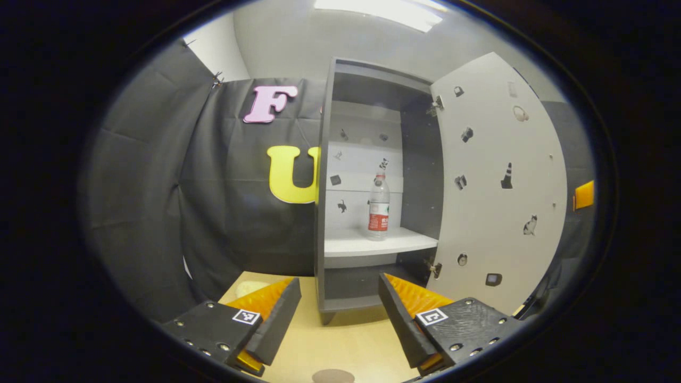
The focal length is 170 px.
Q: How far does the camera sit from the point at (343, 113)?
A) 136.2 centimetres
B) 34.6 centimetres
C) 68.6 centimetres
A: C
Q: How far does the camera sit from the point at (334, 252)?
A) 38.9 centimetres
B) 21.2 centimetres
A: A
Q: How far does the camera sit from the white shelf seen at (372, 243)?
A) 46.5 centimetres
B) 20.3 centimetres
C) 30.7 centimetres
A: A
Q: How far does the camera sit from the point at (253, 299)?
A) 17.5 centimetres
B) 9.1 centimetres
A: B
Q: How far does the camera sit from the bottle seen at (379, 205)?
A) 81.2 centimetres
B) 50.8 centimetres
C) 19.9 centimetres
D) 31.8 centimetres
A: B
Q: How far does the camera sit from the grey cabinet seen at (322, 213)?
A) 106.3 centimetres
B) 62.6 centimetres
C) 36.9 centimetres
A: C
